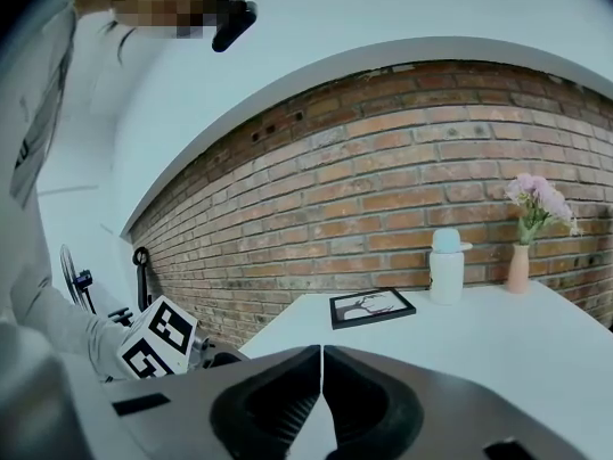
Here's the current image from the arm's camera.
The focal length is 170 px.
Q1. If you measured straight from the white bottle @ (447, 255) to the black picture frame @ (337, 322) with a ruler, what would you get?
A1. Roughly 297 millimetres

